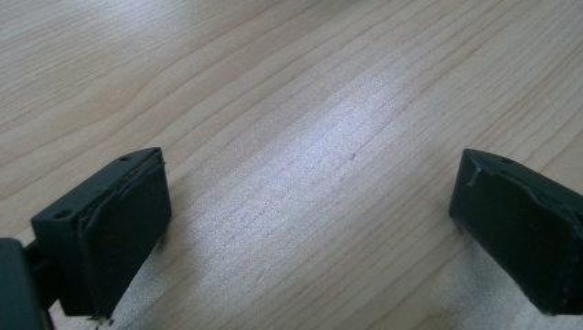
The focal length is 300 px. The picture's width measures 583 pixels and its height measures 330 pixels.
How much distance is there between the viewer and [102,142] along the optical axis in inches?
4.20

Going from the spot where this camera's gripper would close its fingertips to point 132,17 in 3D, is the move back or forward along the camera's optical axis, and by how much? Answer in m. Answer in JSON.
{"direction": "forward", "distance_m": 0.019}

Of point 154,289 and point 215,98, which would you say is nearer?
point 154,289

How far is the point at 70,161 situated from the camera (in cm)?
10.4

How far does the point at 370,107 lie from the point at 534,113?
6.4 centimetres

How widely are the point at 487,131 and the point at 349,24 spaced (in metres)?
0.072

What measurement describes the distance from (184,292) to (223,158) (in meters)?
0.044

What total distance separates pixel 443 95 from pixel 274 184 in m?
0.076

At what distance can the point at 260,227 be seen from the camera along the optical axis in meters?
0.096

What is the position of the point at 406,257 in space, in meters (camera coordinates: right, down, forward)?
(0.036, 0.029, 0.093)

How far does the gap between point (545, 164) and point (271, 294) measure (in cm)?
10.6

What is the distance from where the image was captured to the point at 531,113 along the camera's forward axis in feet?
0.378

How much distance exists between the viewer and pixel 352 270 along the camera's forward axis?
9.2 centimetres

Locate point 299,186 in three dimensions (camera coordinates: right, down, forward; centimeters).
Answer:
(0.3, 0.7, 10.2)

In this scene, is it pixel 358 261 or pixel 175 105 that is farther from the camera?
pixel 175 105

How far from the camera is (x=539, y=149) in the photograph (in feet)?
0.358

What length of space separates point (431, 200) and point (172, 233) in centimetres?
8.6

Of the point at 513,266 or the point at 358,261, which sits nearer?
the point at 513,266

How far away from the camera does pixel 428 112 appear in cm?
11.4

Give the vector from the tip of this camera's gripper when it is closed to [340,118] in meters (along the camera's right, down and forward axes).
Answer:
(0.008, -0.019, 0.001)

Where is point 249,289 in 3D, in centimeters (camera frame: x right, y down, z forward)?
(-1.3, 3.7, 8.9)

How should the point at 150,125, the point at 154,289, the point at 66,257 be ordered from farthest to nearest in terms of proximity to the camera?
the point at 150,125 → the point at 154,289 → the point at 66,257

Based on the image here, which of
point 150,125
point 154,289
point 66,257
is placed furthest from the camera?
point 150,125

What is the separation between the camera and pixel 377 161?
106mm

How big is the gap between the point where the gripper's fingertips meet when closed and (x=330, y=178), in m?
0.010

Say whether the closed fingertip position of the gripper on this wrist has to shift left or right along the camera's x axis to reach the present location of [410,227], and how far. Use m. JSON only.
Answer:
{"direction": "right", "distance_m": 0.029}

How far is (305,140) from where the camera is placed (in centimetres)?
10.8
